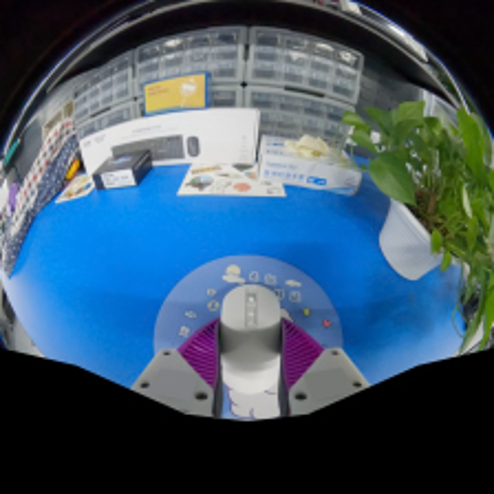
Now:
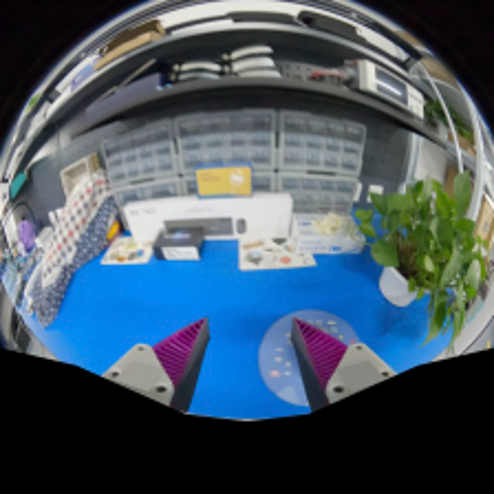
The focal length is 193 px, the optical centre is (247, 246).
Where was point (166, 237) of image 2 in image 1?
[109, 163]
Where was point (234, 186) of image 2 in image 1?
[185, 97]
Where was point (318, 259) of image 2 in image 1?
[290, 191]
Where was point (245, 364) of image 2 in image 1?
[140, 328]
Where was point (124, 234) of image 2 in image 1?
[82, 172]
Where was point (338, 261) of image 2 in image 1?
[320, 198]
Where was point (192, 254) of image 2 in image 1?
[129, 178]
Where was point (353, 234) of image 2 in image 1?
[345, 167]
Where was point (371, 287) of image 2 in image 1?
[367, 242]
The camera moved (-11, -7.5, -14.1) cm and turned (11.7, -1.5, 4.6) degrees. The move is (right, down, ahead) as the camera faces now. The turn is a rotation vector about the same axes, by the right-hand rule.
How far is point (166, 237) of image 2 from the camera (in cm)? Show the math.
Same point in image 1: (109, 163)
Lens distortion: too large to triangulate
Depth by eye ≈ 53.8 cm
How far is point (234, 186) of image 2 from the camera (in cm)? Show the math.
Same point in image 1: (185, 97)
Lens distortion: too large to triangulate
Depth by eye ≈ 49.4 cm
